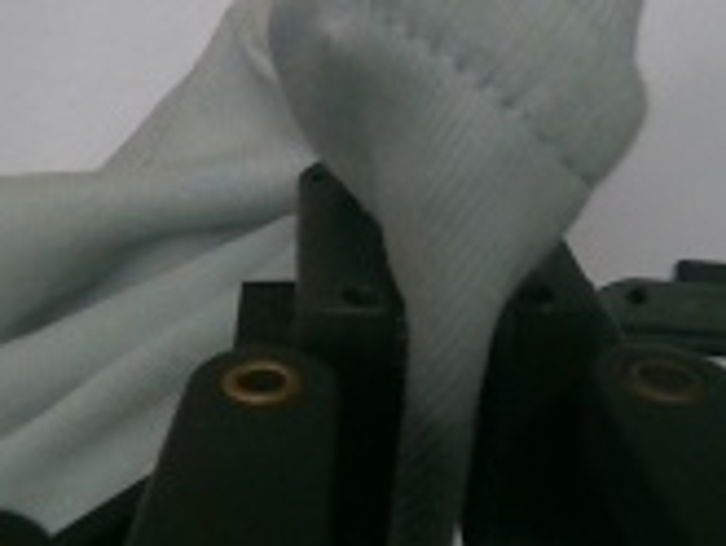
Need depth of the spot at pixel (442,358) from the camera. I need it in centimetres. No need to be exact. 9 cm
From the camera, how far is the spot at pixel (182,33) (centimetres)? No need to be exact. 32 cm
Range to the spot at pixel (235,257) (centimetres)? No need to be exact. 16 cm
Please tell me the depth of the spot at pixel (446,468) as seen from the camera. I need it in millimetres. 92 mm
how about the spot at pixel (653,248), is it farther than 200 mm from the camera Yes
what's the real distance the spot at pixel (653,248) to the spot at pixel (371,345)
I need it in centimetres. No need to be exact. 26 cm
